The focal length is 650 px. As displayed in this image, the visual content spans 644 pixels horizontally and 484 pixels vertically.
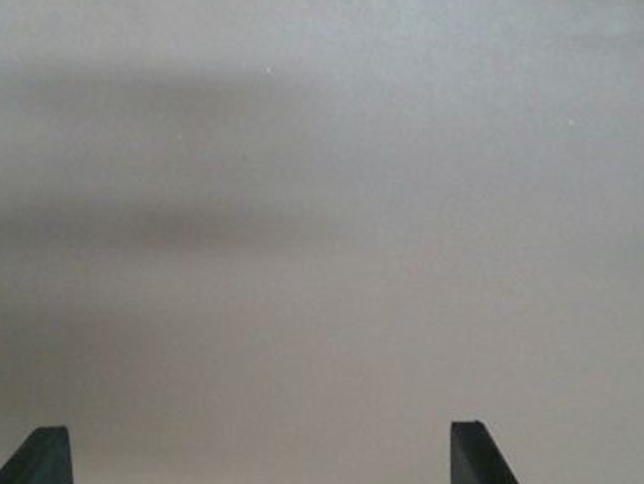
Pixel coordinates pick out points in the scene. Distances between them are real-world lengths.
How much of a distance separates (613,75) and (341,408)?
1.081 feet

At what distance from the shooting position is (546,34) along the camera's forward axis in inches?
17.90

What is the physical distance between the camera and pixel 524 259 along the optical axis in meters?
0.504

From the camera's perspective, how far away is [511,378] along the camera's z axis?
533 millimetres

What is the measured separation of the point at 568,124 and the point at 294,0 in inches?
8.63

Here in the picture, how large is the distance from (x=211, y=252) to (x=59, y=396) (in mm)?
175

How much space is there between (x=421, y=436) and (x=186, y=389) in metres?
0.197

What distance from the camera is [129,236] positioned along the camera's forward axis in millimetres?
487

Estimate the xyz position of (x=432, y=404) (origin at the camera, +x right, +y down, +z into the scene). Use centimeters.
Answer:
(9.0, 13.2, 53.7)

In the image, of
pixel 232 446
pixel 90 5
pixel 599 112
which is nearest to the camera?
pixel 90 5

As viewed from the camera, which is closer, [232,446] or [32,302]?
[32,302]

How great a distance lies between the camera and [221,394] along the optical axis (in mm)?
528

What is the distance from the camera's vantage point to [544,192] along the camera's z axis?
19.26 inches

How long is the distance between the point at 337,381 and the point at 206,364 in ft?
0.349

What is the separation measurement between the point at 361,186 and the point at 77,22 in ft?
0.769

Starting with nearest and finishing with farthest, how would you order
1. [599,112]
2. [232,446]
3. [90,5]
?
[90,5], [599,112], [232,446]

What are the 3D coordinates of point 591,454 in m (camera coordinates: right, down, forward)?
(0.226, 0.178, 0.557)

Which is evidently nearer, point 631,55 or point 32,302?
point 631,55

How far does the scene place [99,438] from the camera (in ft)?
1.757

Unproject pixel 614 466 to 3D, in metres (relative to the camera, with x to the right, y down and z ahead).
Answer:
(0.247, 0.189, 0.561)

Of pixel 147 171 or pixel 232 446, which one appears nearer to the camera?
pixel 147 171

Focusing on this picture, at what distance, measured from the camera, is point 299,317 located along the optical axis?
51.1cm

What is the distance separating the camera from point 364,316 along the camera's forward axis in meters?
0.513
